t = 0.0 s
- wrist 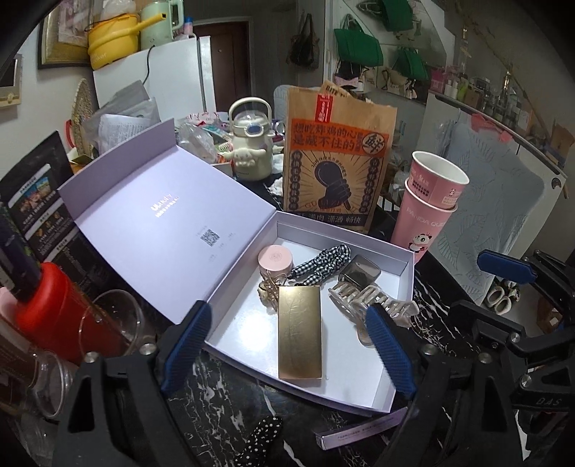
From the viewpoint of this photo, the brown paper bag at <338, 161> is 296 mm away.
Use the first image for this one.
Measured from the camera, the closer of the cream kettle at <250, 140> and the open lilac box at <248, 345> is the open lilac box.
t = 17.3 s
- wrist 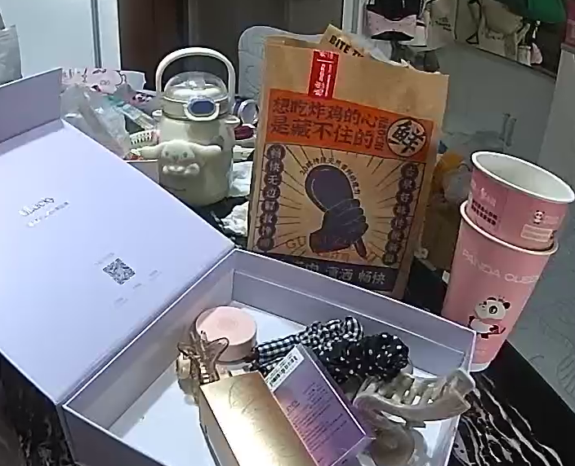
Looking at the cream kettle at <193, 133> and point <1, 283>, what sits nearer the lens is point <1, 283>.
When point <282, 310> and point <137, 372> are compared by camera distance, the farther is point <282, 310>.
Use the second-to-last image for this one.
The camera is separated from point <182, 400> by 194 mm.
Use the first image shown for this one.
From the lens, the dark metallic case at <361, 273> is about 285 mm away.
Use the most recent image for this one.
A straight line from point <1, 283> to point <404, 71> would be 338 mm long.
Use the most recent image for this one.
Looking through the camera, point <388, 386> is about 315 mm away.
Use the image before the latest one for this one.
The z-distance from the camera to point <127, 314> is 194 mm.
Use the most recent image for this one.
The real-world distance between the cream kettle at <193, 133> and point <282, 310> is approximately 250 mm.
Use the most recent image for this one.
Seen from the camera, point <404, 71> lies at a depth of 379 mm.
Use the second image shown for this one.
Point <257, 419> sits 298 mm from the camera.
